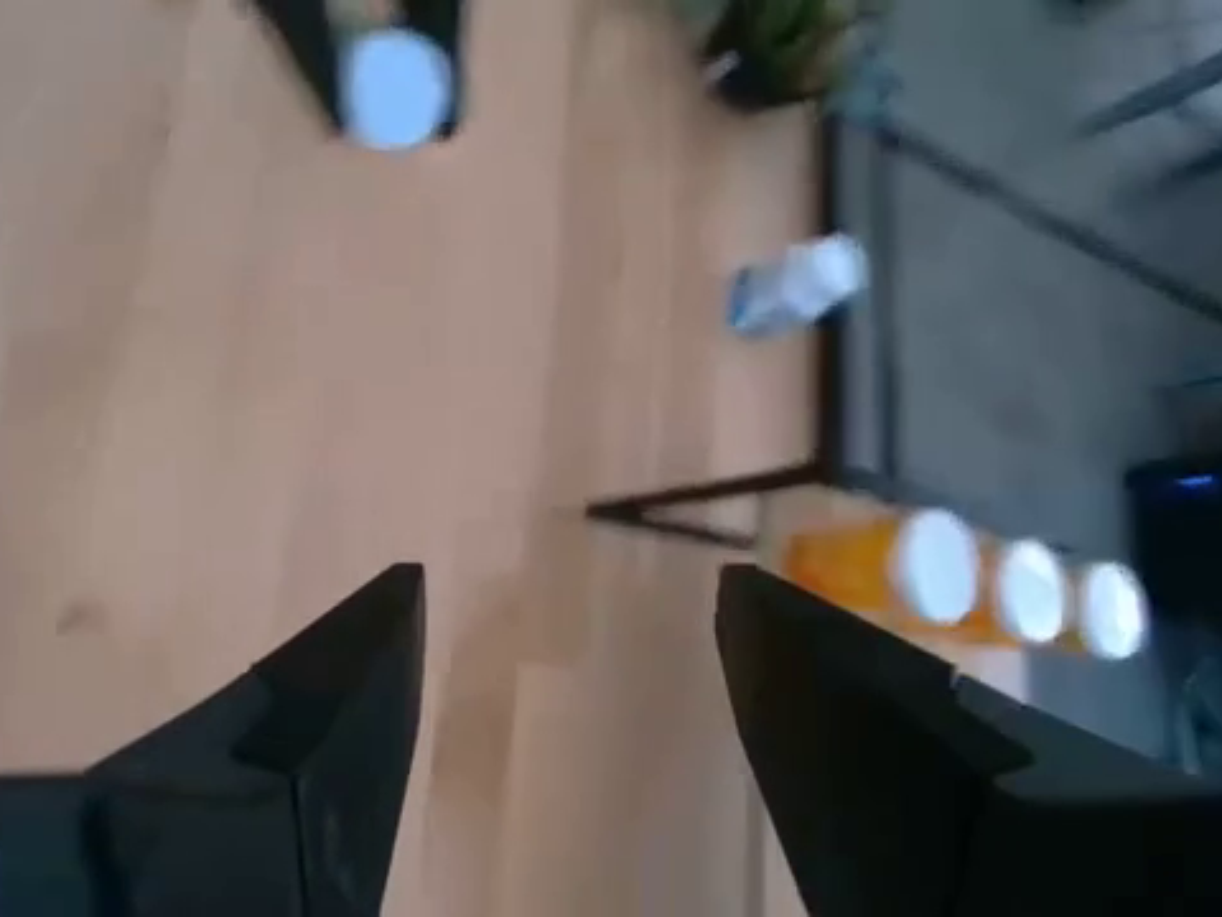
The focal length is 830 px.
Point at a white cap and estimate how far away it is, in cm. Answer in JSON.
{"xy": [930, 561], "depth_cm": 32.8}
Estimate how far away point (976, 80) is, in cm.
255.8
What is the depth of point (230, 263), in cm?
42.6
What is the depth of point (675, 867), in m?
0.498
